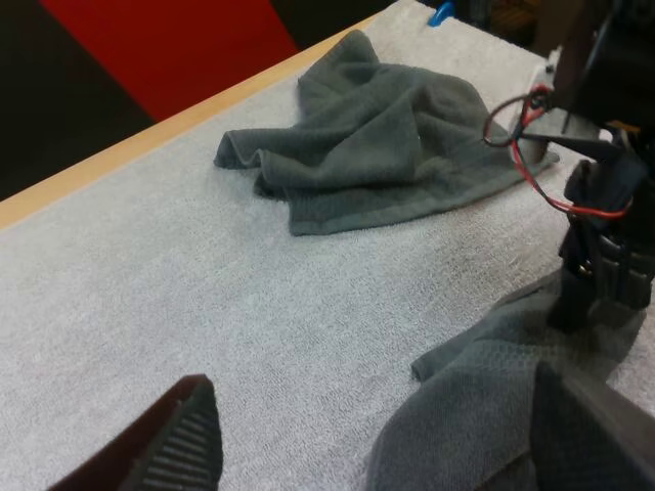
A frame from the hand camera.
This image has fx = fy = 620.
sensor-to-point (549, 232) distance: 568 millimetres
point (406, 462) z-depth: 404 millimetres
point (333, 55) depth (from camera): 744 millimetres
